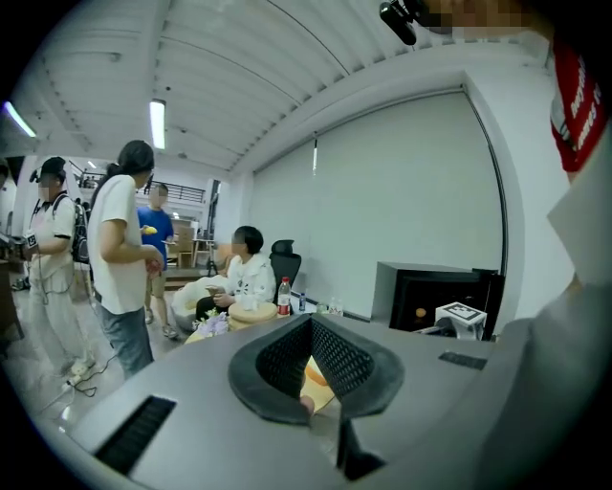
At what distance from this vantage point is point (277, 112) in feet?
5.31

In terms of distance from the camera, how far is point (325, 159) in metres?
1.58

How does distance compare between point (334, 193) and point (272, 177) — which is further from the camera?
point (272, 177)

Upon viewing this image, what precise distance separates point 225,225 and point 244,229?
2704 millimetres

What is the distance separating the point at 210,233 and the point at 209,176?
184.7 centimetres

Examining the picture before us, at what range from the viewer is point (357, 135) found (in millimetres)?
1288

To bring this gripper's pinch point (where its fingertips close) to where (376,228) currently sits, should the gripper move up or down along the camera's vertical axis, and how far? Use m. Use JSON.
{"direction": "up", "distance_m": 0.180}

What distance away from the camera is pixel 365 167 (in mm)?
1237

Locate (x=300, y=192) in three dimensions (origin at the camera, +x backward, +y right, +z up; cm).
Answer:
(-183.4, -8.3, 65.7)

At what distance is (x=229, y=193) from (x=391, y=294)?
13.116ft

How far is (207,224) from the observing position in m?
4.29

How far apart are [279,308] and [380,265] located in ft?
1.80

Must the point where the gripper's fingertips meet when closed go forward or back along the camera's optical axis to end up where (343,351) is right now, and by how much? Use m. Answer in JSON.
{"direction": "back", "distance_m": 0.041}

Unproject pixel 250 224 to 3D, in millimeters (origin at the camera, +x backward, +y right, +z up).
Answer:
(-2821, -1160, 378)

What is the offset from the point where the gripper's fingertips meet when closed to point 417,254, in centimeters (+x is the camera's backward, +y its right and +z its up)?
(-82.6, 82.2, -3.1)

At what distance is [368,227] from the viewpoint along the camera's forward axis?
1218 mm

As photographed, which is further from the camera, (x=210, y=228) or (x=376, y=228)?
(x=210, y=228)

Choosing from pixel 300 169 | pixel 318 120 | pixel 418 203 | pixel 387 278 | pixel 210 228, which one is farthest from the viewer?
pixel 210 228

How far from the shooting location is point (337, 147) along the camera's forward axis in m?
1.47

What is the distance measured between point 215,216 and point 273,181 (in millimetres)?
2952

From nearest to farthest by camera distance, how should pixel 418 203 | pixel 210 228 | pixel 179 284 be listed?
pixel 418 203 < pixel 179 284 < pixel 210 228

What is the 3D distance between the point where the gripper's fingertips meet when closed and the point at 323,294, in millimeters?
1502

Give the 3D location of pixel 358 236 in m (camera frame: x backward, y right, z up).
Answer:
(-1.283, 0.467, 0.056)

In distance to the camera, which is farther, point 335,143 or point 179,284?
point 179,284

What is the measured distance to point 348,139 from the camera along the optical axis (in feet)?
4.47

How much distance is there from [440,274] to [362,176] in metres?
1.17

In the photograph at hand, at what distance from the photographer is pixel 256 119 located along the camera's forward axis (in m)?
1.73
